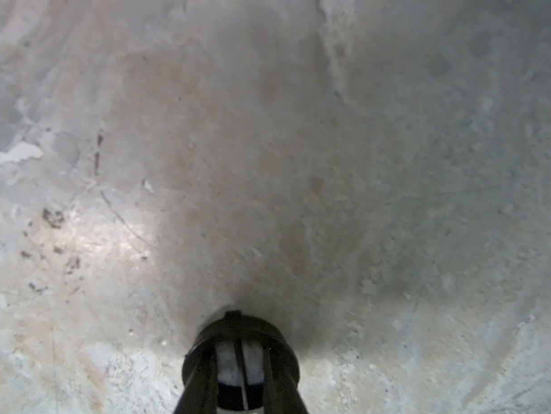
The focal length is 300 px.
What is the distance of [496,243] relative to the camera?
4.03 inches

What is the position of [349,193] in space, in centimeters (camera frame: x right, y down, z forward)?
(1.9, -0.4, 8.8)

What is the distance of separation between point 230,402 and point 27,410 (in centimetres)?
7.6

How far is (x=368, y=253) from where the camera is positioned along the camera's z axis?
3.80 inches

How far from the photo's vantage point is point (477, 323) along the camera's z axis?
11.4cm

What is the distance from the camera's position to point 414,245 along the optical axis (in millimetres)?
98

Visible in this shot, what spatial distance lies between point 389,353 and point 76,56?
0.126 meters

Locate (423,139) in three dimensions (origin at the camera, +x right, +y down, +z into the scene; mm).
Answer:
(38, -17, 85)

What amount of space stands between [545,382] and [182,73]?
163 millimetres

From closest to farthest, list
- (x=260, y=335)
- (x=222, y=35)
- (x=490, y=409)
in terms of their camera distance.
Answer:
(x=222, y=35) < (x=260, y=335) < (x=490, y=409)

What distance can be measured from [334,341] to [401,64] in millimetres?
81

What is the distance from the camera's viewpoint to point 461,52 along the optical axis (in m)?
0.078

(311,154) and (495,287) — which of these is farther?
(495,287)

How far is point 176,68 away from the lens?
0.222ft

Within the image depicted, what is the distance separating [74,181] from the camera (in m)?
0.073

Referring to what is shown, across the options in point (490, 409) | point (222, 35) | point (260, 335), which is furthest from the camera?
point (490, 409)

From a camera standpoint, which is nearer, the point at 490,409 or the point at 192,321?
the point at 192,321

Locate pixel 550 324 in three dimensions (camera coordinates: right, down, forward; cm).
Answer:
(9.2, 3.7, 12.0)

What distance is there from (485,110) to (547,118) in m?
0.017

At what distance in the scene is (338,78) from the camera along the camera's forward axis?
7.5cm

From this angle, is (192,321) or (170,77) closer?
(170,77)

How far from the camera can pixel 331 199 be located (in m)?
0.088

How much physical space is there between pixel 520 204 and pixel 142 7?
4.41 inches
